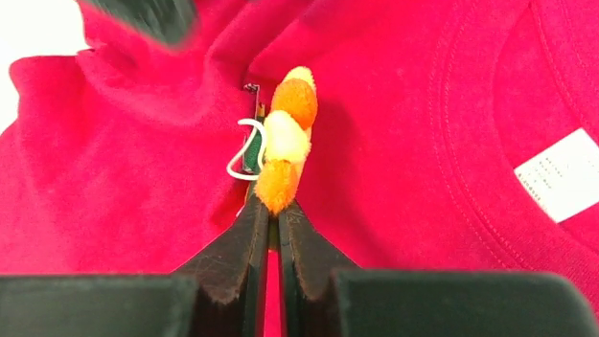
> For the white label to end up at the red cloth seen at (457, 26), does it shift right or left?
Left.
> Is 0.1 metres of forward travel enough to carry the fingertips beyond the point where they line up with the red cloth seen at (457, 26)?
Yep.
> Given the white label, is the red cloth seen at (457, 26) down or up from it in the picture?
Up.
